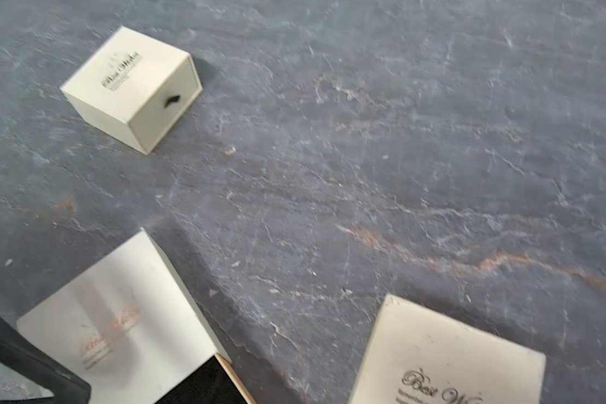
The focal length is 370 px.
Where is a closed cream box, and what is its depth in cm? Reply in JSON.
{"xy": [132, 89], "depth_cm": 28.9}
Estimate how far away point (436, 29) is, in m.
0.322
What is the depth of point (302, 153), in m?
0.288
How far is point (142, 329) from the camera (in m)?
0.211
